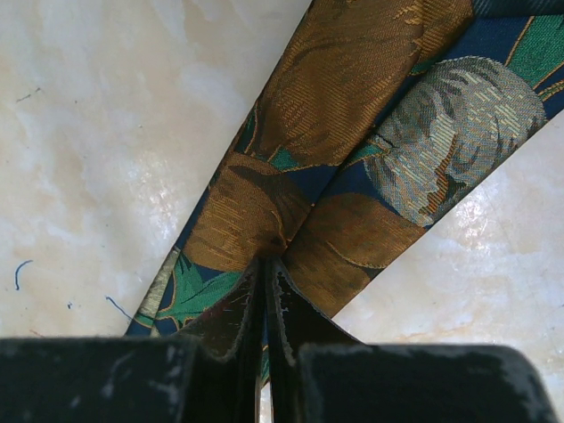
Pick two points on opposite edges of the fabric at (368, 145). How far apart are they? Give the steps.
True span ≈ 7.3 cm
Edge pixels: (285, 51), (435, 221)
Apparent span = √((435 − 285)² + (221 − 51)²) = 227 px
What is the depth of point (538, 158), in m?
0.121
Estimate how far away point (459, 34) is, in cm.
10.7
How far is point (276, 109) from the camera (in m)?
0.123
